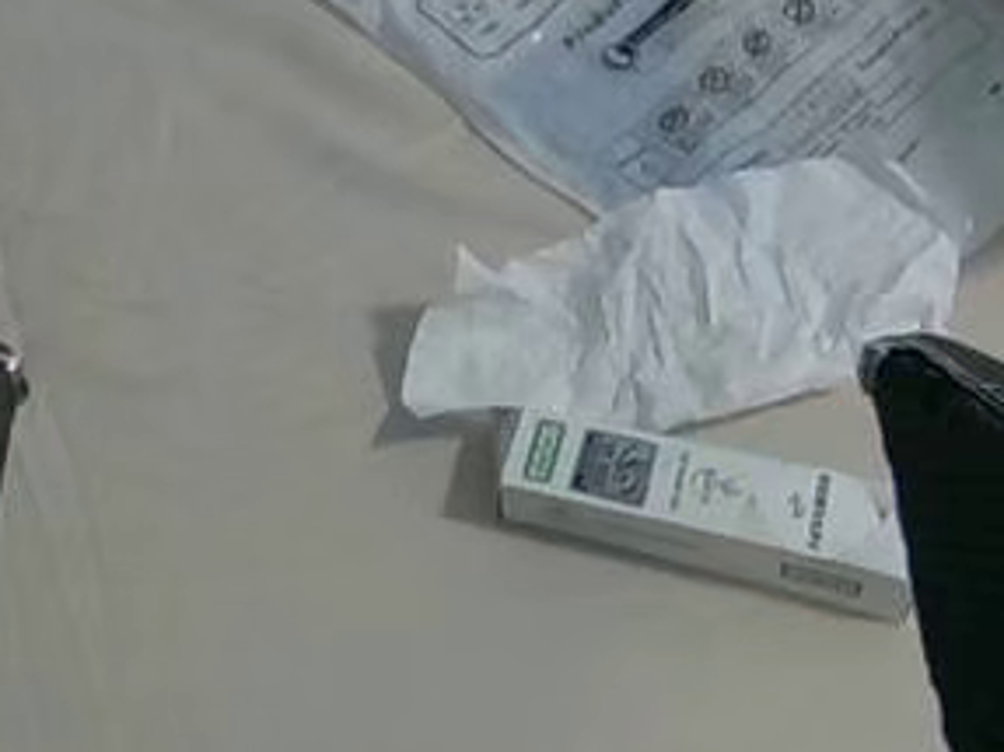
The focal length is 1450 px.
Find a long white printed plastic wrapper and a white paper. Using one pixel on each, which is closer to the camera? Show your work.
Long white printed plastic wrapper: pixel (624, 8), depth ≈ 62.0 cm
White paper: pixel (732, 292), depth ≈ 51.5 cm
Comparison: 51.5 < 62.0
Closer to the camera: white paper
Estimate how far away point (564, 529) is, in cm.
46.9
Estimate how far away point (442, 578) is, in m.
0.468
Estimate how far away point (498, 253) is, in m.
0.552
